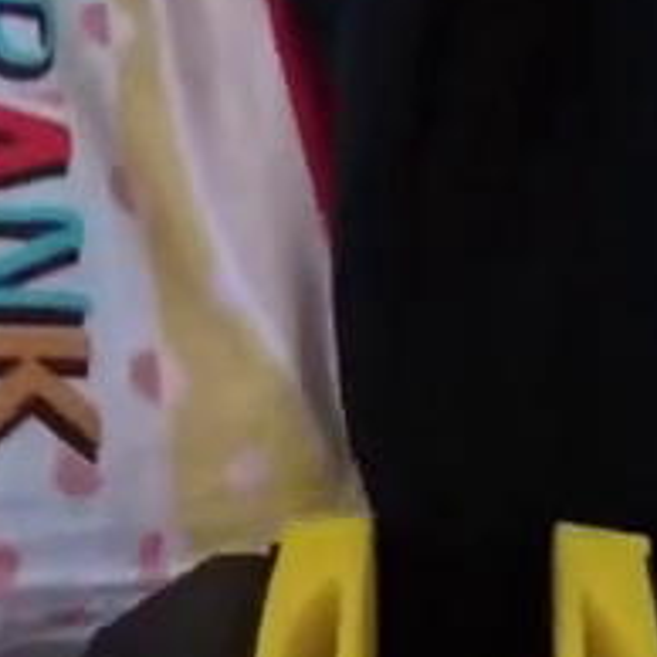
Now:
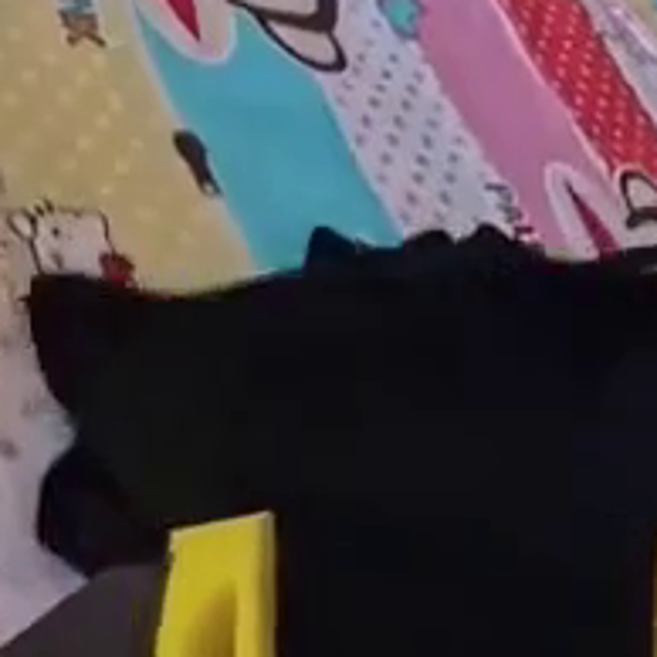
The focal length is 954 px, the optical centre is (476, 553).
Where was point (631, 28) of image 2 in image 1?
out of view
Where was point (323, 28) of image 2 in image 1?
out of view
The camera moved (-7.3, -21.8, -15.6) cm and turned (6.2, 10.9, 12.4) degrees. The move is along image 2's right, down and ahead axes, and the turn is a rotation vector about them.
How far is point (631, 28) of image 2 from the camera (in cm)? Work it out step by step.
Same point in image 1: out of view, so can't triangulate
Estimated depth ≈ 76.5 cm
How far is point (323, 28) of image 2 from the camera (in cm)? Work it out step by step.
Same point in image 1: out of view, so can't triangulate
Estimated depth ≈ 51.7 cm
